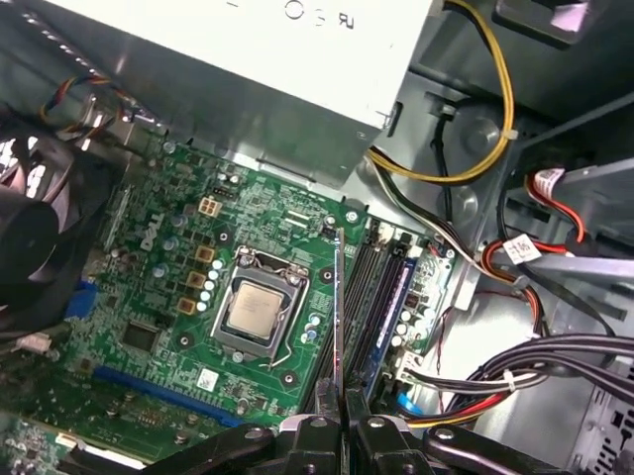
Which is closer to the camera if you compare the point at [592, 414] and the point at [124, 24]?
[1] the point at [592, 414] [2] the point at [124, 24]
2
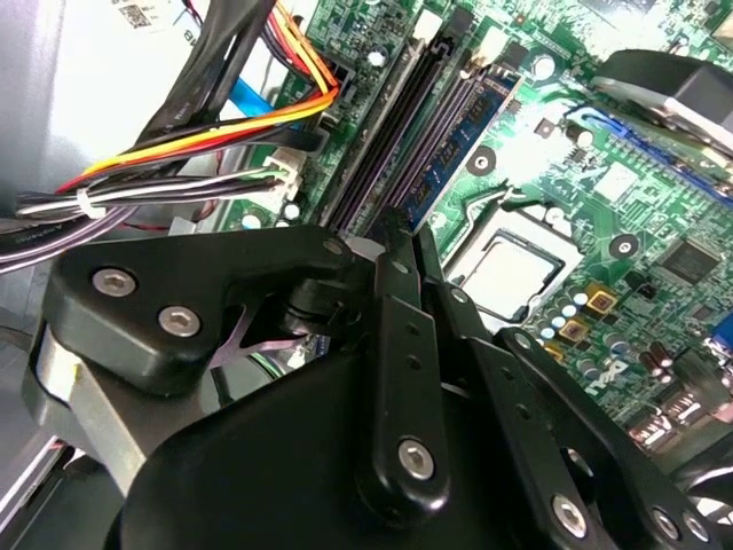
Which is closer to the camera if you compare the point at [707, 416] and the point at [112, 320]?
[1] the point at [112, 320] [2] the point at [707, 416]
1
